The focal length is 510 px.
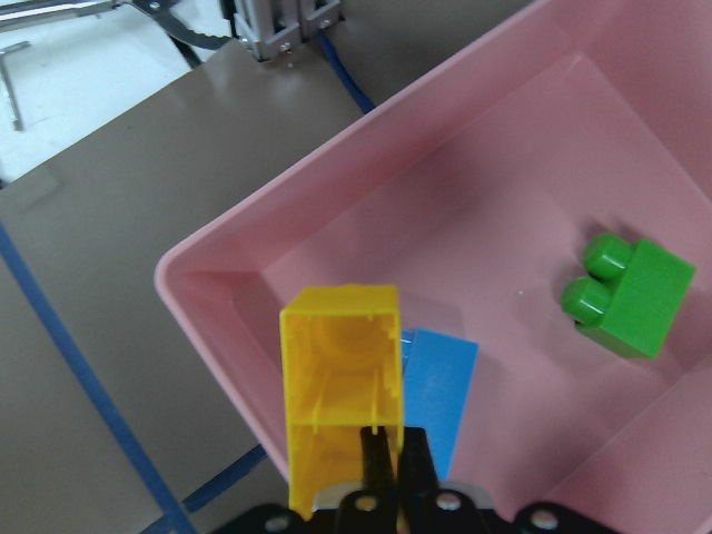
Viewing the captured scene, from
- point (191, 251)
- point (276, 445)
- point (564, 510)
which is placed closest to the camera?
point (564, 510)

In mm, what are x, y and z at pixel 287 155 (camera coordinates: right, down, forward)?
(-47, -71, 327)

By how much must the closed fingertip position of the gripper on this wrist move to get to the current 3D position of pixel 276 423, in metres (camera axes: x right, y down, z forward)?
(-0.048, 0.009, 0.059)

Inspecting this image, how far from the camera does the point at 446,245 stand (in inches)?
12.68

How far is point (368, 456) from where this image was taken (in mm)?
133

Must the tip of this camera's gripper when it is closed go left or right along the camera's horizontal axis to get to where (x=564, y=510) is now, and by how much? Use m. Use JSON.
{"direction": "right", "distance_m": 0.032}

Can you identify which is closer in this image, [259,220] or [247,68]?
[259,220]

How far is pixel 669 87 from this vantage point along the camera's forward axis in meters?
0.31

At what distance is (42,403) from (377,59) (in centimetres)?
29.6

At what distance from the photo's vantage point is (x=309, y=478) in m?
0.15

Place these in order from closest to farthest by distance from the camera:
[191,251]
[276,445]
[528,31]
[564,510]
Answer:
[564,510] → [276,445] → [191,251] → [528,31]

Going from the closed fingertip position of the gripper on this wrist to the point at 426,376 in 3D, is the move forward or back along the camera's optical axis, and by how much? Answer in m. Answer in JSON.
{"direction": "forward", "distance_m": 0.120}

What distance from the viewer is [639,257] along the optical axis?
0.29 m

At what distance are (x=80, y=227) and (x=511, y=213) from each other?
0.27m

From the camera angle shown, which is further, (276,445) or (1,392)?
(1,392)

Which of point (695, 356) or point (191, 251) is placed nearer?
point (191, 251)

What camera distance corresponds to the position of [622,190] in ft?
1.08

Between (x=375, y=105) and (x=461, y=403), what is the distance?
19.2 centimetres

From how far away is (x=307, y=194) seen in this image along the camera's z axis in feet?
0.82

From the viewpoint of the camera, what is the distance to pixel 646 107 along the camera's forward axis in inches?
12.90

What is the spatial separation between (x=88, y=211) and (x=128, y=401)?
4.66 inches

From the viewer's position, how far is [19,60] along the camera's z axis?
0.40 m

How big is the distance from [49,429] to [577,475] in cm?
31.5

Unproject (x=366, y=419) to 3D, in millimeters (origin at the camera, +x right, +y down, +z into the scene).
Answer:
(2, 42, 142)

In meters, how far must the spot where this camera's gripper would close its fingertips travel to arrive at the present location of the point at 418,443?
0.02

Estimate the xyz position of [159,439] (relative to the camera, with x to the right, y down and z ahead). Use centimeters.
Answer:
(-12.0, 10.3, 30.5)

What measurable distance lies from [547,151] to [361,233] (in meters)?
0.13
